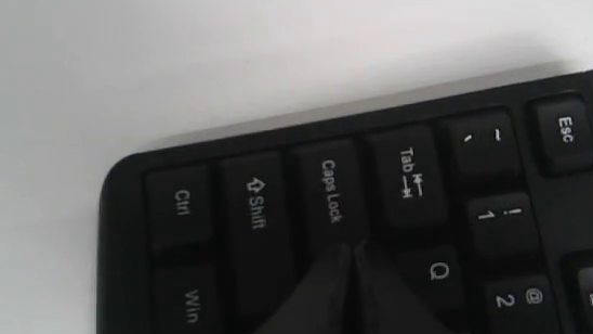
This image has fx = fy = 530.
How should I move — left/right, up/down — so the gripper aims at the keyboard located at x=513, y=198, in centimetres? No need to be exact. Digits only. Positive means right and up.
(+4, +2)
